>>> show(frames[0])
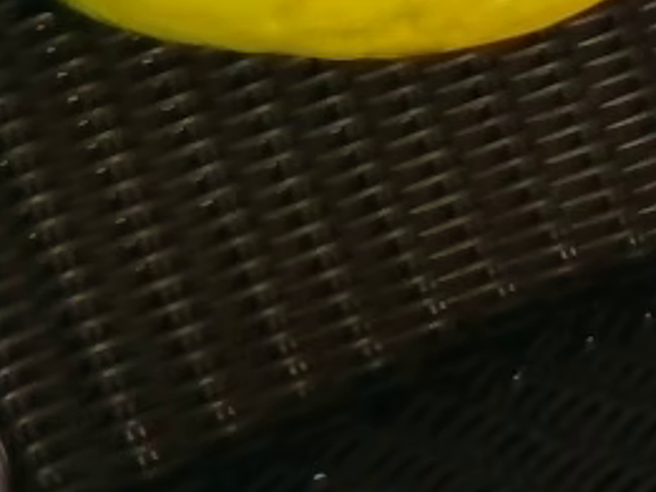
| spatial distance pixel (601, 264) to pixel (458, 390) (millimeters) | 51 |
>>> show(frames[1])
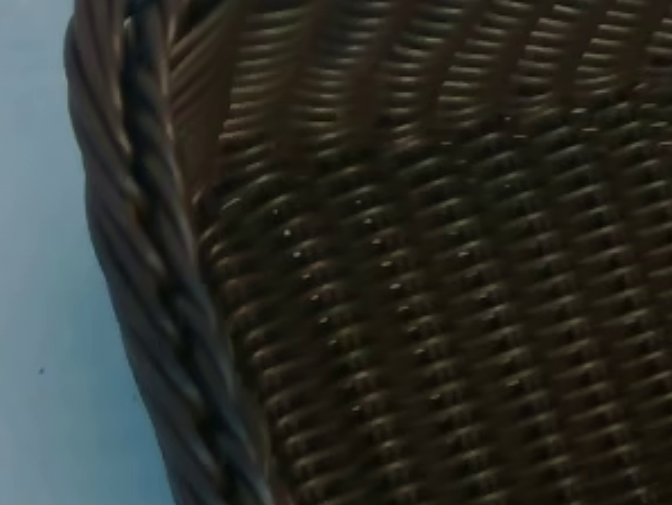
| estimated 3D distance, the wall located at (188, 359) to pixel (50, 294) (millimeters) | 96 |
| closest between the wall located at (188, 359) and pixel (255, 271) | wall located at (188, 359) |
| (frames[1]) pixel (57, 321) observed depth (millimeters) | 270 |
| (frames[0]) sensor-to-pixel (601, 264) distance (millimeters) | 314 |
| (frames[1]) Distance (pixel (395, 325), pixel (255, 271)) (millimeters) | 33 |
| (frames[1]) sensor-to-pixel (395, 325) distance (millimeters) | 262 |
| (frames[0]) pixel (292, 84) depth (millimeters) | 282 |
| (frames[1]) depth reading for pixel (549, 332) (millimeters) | 270 |
